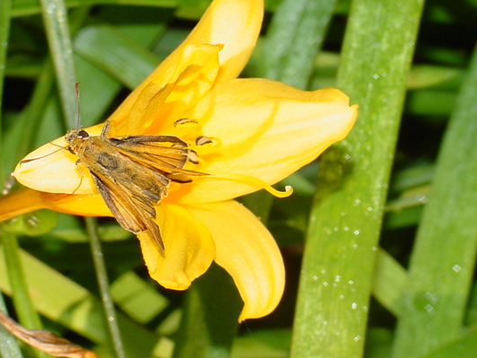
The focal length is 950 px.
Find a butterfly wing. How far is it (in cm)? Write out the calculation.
Location: (157, 153)
Endpoints: (109, 139), (205, 174)
Size in the image = √((205 - 109)² + (174 - 139)²) = 102 px
Real size ≈ 1.8 cm
Depth = focal length × real size / size in the image = 950 × 1.8 / 102 = 16.8 cm
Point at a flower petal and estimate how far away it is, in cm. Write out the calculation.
Location: (263, 134)
Endpoints: (173, 193), (347, 98)
Size in the image = √((347 - 173)² + (193 - 98)²) = 198 px
Real size ≈ 3.5 cm
Depth = focal length × real size / size in the image = 950 × 3.5 / 198 = 16.8 cm
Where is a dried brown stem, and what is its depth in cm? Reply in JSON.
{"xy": [43, 336], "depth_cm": 18.3}
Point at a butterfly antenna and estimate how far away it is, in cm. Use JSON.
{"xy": [78, 105], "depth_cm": 20.3}
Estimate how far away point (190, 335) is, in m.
0.201
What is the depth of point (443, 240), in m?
0.227
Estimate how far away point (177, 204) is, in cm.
17.4
